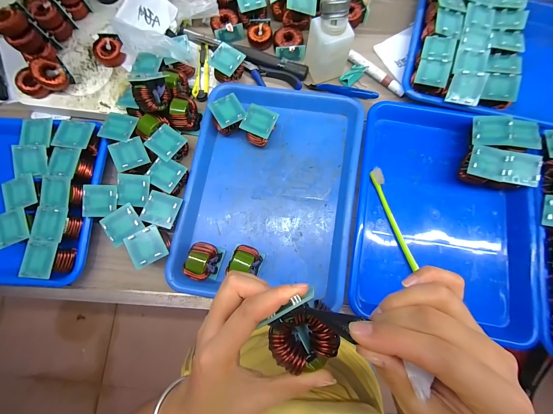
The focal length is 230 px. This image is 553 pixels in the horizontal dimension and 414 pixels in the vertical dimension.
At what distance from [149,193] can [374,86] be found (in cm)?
41.3

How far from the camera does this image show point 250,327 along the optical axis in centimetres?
14.8

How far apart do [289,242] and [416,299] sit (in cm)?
22.9

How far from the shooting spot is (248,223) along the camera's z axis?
0.361m

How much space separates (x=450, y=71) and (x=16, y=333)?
1941mm

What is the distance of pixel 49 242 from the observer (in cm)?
31.2

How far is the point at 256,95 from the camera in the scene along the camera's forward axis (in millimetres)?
387

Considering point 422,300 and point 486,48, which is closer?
point 422,300

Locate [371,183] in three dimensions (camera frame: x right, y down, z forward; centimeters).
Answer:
(14.8, -3.8, 36.6)

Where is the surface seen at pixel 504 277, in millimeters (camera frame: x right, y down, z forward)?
(328, 101, 336)

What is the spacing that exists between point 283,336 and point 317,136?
1.005 feet

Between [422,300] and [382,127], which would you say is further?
[382,127]

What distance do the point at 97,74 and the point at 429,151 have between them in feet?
1.844

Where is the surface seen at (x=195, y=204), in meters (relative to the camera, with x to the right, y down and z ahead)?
(-0.124, -0.005, 0.359)

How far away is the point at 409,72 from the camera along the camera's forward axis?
386mm

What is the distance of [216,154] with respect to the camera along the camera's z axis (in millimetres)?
382

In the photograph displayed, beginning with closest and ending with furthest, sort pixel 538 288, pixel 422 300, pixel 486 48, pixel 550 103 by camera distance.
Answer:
pixel 422 300, pixel 538 288, pixel 486 48, pixel 550 103

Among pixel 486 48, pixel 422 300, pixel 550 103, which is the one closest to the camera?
pixel 422 300

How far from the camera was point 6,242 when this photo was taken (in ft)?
1.024

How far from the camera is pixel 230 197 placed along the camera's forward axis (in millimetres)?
371

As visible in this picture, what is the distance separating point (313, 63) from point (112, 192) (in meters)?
0.369

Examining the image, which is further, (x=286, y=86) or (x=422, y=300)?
(x=286, y=86)

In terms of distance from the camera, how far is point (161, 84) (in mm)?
336
